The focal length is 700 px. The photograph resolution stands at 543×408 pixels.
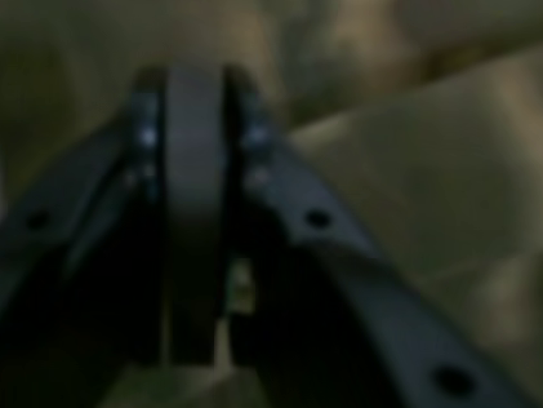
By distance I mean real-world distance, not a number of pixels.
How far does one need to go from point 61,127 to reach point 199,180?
0.071 m

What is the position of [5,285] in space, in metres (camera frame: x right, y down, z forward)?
(-0.028, 0.009, 0.072)

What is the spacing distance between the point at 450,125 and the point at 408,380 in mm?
94

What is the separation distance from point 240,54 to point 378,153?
0.036m

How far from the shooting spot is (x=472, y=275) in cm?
16.1

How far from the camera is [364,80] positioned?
15.2cm

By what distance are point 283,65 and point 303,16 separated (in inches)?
0.44

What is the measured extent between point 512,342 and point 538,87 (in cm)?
5.8

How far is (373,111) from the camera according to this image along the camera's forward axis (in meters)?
0.150

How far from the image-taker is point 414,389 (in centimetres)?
6.4

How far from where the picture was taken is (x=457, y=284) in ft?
0.530

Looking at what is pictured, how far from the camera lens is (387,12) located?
0.489 feet

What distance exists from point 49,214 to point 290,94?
0.079 m

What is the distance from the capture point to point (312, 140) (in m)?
0.151

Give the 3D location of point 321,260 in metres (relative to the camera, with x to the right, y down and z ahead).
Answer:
(0.005, 0.006, 0.079)

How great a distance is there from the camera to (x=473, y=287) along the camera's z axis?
16.3 centimetres

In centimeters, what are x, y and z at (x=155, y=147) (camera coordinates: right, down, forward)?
(-1.7, -0.8, 10.0)

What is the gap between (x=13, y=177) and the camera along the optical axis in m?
0.158
